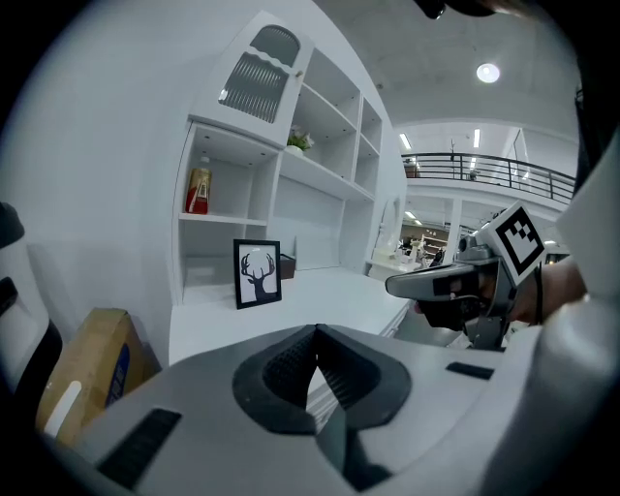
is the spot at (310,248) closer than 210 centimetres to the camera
Yes

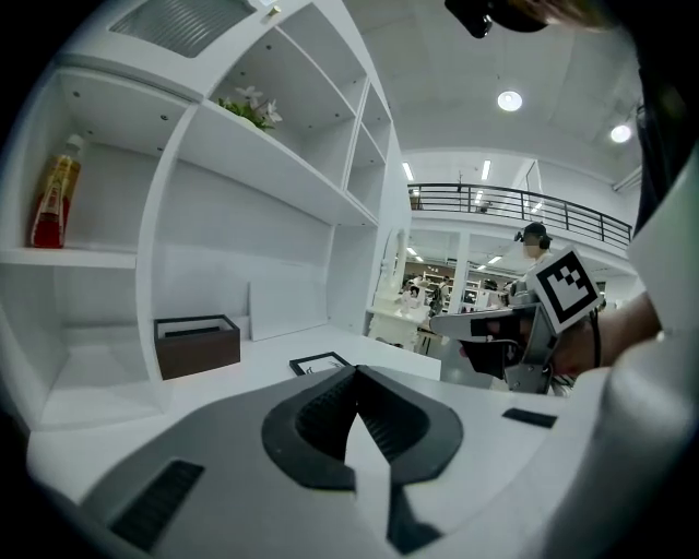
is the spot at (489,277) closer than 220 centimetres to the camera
No

